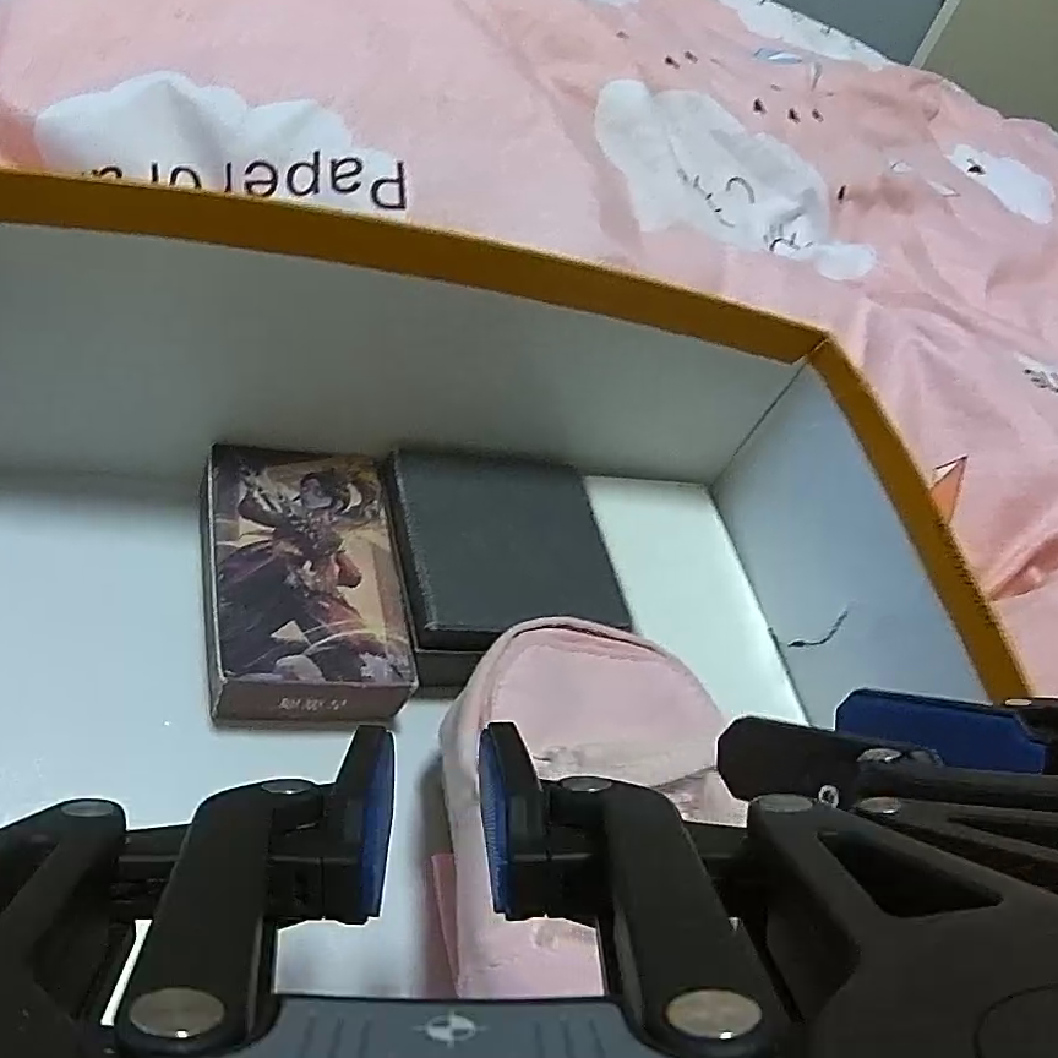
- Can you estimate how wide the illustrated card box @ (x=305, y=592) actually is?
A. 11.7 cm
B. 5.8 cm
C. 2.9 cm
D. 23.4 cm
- B
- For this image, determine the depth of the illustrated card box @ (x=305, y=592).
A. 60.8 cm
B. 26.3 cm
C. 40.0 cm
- B
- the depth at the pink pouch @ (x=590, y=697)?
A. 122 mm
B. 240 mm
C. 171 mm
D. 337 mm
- B
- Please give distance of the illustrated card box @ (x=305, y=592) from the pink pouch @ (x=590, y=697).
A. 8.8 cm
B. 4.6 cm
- A
